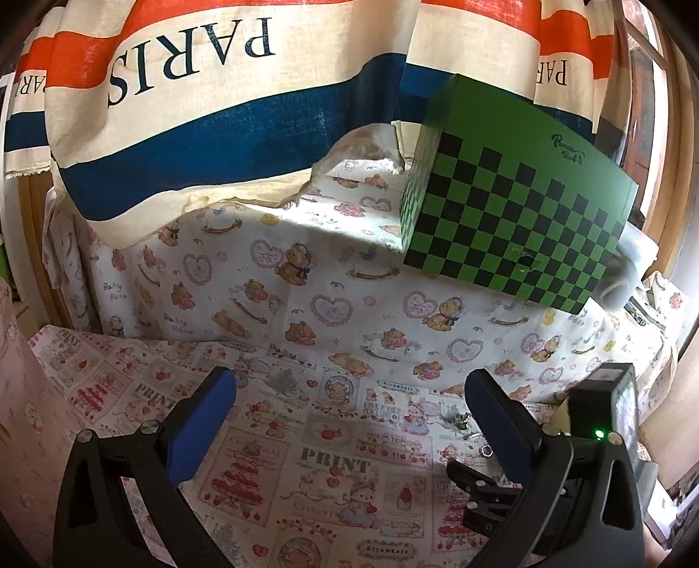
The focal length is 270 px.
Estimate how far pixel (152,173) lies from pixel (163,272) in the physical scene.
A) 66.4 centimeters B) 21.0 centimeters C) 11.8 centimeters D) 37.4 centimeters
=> C
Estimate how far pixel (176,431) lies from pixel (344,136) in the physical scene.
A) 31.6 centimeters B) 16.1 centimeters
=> B
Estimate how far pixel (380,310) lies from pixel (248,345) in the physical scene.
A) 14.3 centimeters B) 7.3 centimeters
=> A
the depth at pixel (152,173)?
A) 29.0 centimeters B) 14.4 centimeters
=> B
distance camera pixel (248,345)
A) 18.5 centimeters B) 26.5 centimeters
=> B
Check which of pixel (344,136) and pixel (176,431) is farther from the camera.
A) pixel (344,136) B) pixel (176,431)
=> A
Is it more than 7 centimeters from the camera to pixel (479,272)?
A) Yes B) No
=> A
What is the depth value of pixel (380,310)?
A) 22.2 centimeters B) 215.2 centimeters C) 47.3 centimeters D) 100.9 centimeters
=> A
